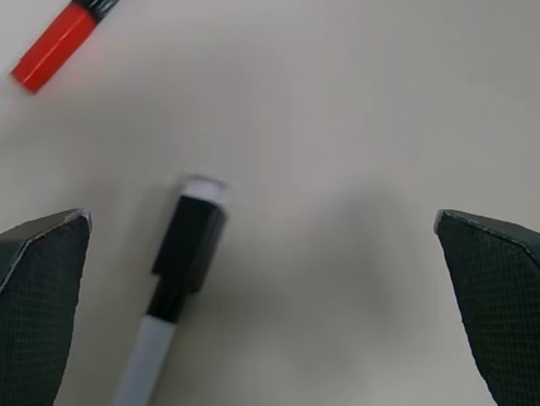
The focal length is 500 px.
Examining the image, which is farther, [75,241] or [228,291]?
[228,291]

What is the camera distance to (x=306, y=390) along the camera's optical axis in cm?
12.2

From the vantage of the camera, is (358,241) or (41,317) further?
(358,241)

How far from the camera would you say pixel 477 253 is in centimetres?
9.2

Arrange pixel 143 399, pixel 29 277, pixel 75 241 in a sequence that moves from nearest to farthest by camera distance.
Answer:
pixel 29 277
pixel 75 241
pixel 143 399

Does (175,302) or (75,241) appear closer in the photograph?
(75,241)

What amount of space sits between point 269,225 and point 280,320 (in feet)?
0.085

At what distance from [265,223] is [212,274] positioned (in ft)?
0.066

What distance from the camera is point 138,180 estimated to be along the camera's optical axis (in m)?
0.149

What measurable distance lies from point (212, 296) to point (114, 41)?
0.097 metres

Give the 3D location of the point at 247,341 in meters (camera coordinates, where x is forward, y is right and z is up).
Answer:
(0.130, -0.006, -0.036)

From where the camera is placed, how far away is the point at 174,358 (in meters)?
0.131

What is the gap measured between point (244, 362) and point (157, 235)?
0.043 m

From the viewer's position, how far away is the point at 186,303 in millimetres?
136

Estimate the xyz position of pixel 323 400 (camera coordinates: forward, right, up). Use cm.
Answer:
(12.0, 1.2, -4.6)

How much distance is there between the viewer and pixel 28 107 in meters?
0.164

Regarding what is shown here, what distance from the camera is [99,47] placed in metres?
0.169

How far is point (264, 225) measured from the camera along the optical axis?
140 mm

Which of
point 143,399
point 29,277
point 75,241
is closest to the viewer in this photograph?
point 29,277

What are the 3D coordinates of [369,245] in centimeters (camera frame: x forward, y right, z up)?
(13.1, 2.5, -1.1)

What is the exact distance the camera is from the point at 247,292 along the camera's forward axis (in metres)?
0.134

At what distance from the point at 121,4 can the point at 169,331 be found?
0.386ft

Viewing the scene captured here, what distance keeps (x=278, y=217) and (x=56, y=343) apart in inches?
2.86
